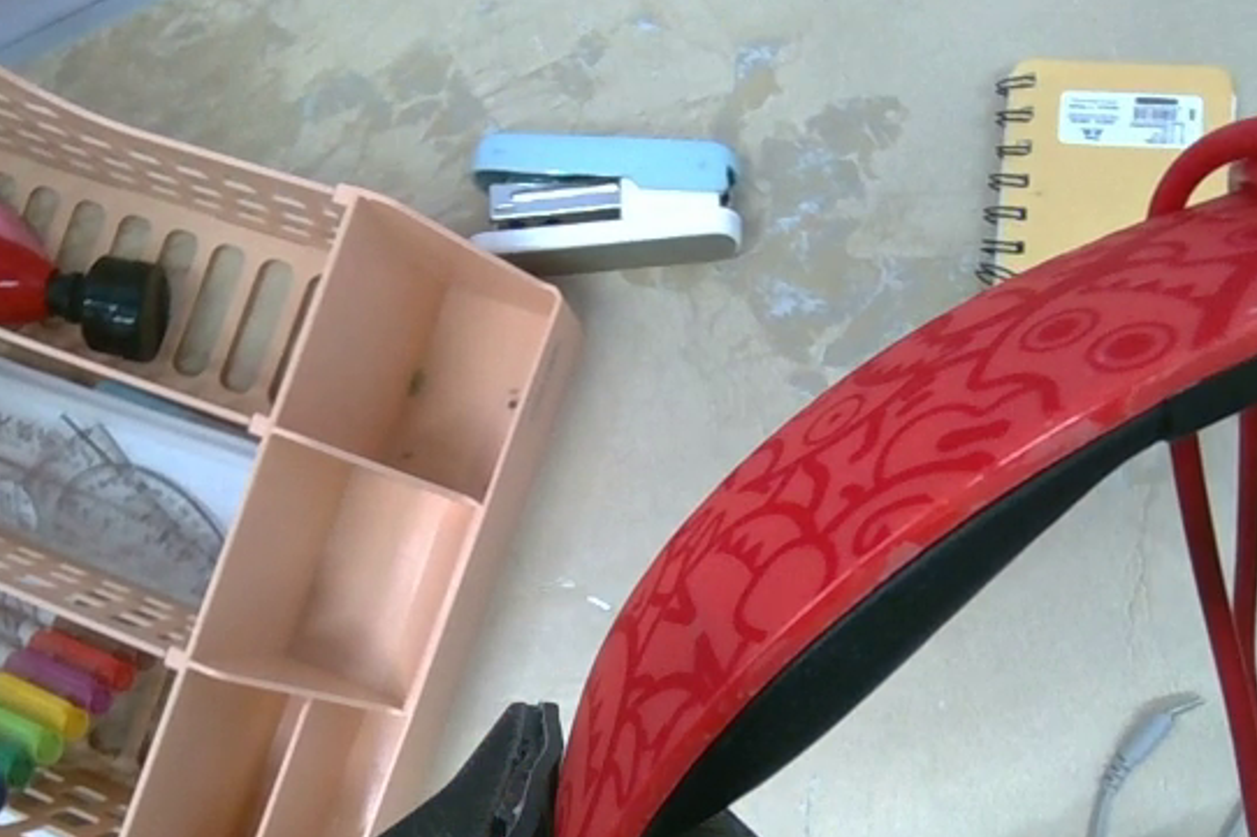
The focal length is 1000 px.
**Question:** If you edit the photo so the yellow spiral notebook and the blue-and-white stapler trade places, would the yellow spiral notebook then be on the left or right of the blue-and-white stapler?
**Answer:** Left

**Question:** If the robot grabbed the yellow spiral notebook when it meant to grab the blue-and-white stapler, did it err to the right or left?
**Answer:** Right

